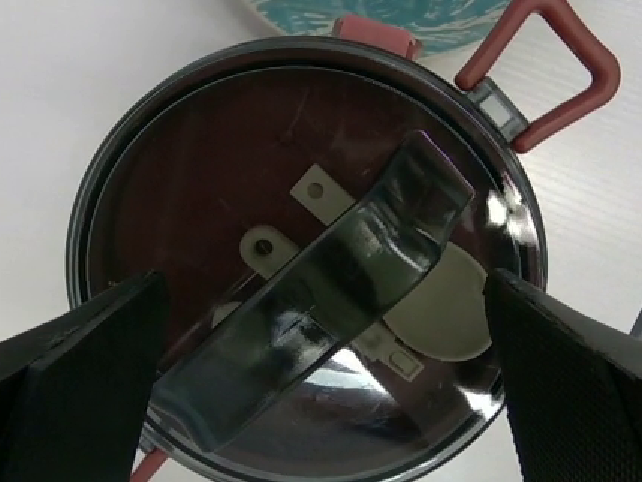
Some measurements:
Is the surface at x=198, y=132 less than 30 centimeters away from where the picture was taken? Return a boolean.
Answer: True
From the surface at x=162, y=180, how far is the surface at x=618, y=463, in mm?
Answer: 138 millimeters.
